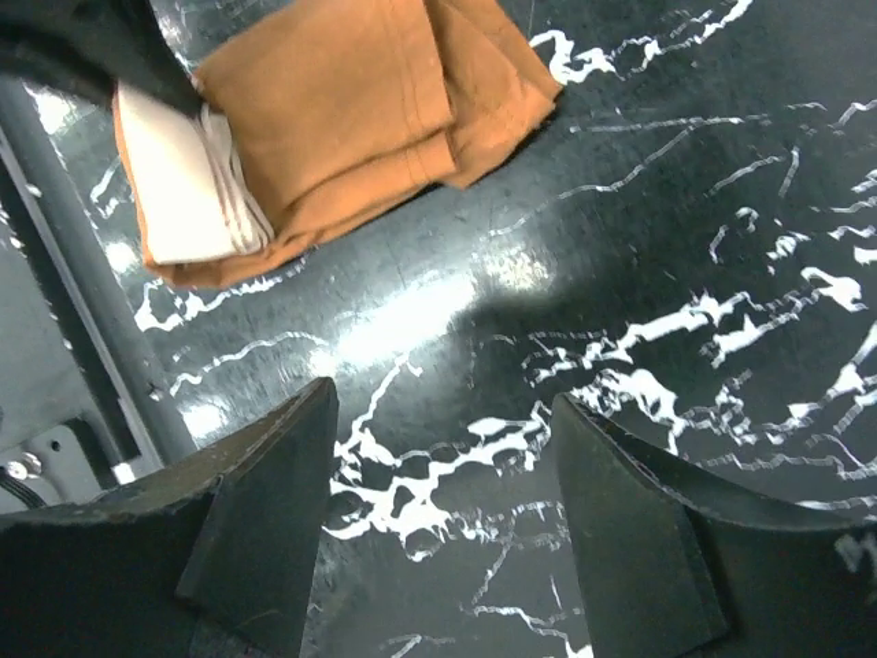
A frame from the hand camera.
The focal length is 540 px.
(1) how much further does the gripper need to advance to be level with the brown fabric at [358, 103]
Solution: 0.119 meters
(2) Does reaching the brown fabric mean moving the hand left or right?
Solution: left
